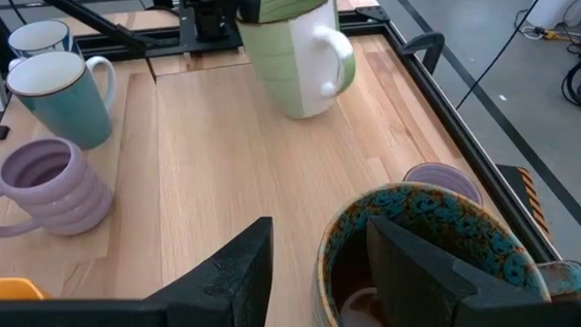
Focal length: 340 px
Which is more close to camera, the surface at (35,291) or the surface at (411,160)? -> surface at (35,291)
Compute the depth of the surface at (407,71) in camera coordinates. [centimeters] Roughly is fine. -> 66
what is distance of the surface at (558,105) to the camera
[centimeters] Roughly is fine. -> 186
